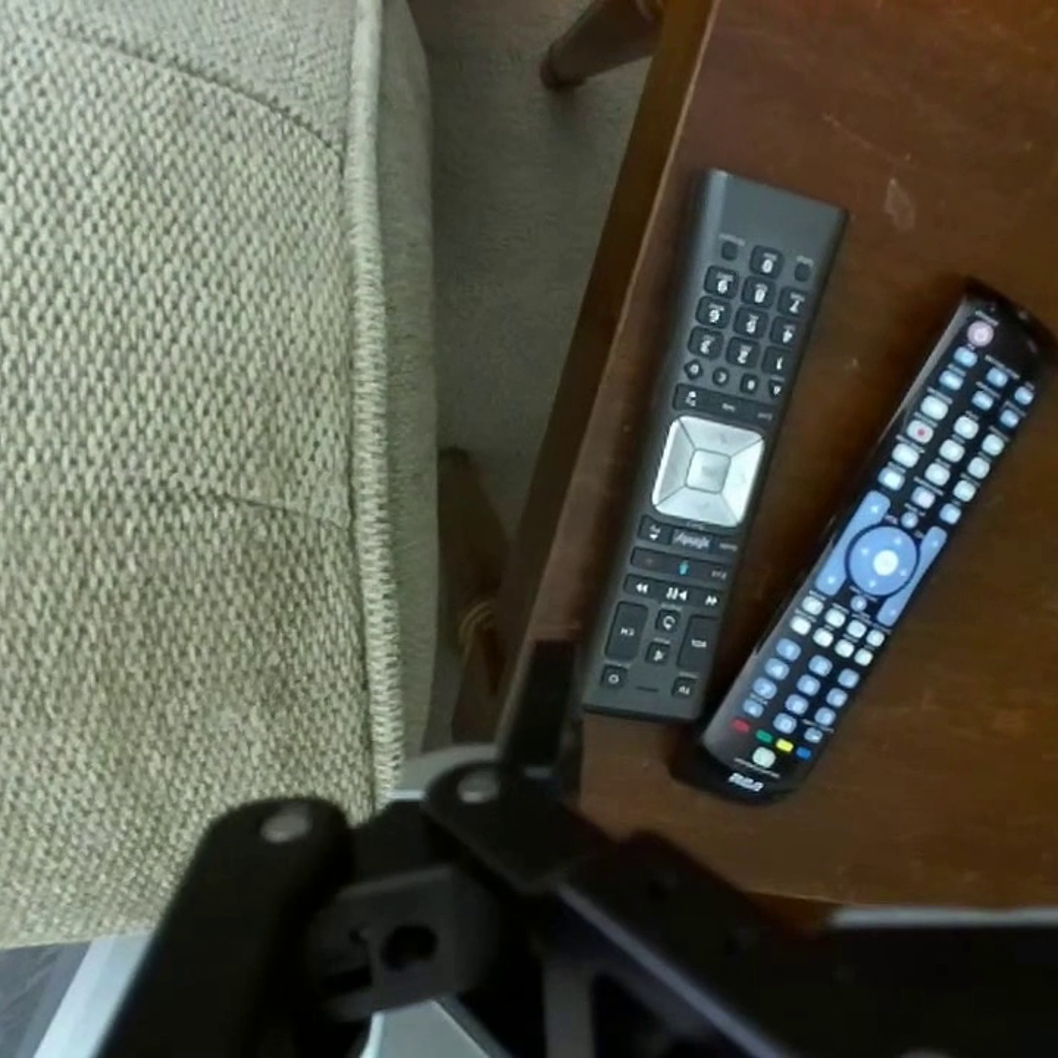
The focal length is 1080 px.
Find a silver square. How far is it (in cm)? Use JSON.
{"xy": [714, 450], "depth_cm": 35.8}
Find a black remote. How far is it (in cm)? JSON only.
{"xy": [754, 751], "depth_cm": 38.8}
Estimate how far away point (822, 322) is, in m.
0.382
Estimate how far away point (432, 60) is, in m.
0.821
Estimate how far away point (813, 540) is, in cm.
40.5
